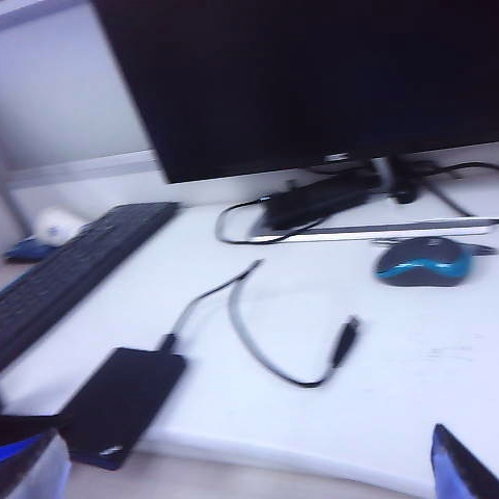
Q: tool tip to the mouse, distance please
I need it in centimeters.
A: It measures 38.7 centimetres.
